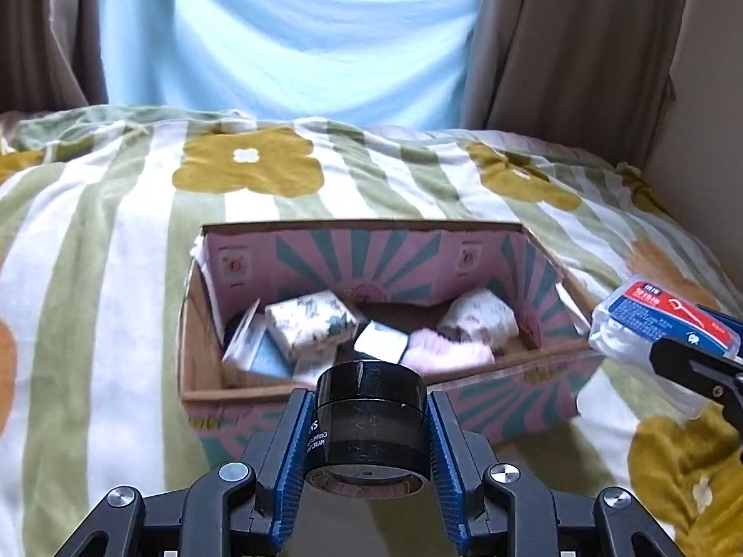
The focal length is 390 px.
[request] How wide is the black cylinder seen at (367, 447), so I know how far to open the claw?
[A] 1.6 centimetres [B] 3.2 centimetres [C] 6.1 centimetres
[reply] B
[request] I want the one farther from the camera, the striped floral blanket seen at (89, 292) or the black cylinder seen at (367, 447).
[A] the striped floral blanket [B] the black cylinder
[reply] A
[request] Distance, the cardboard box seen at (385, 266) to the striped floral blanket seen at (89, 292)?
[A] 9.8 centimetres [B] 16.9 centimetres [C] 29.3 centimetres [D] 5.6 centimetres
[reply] C
